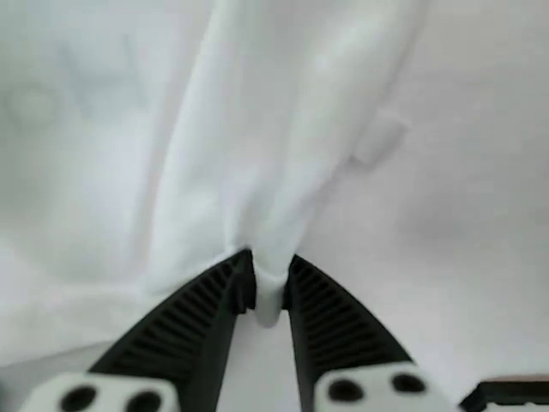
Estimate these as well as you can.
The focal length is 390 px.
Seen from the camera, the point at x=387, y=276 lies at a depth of 12 cm.
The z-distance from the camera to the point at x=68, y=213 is 11 cm.
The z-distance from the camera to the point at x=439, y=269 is 12 cm.
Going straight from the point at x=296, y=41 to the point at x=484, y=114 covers 5 cm.
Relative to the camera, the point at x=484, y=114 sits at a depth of 10 cm.
